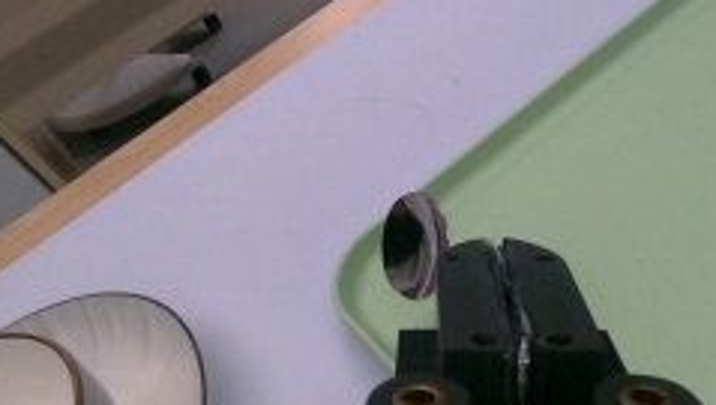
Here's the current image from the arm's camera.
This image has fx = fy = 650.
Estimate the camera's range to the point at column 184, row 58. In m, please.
It's roughly 1.894m from the lens.
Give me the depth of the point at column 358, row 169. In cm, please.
34.9cm.
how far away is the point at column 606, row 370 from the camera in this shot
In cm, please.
About 7.7cm.
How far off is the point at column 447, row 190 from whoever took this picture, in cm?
Looks like 30.2cm.
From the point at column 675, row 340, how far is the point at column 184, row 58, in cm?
The distance is about 183.7cm.
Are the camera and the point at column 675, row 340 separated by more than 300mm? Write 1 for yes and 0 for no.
0
